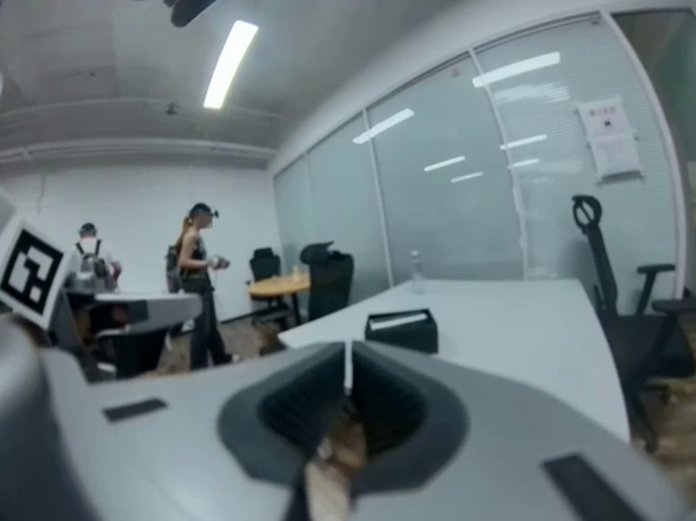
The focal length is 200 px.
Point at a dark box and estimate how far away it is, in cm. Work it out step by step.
Location: (401, 330)
Edges: (364, 330), (438, 330)
Size in the image = 438 - 364 = 74 px
Real size ≈ 19.9 cm
Distance from the camera = focal length × real size / size in the image = 200 × 19.9 / 74 = 53.8 cm
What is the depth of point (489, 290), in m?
0.87
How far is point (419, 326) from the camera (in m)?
0.51
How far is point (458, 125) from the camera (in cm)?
127.2
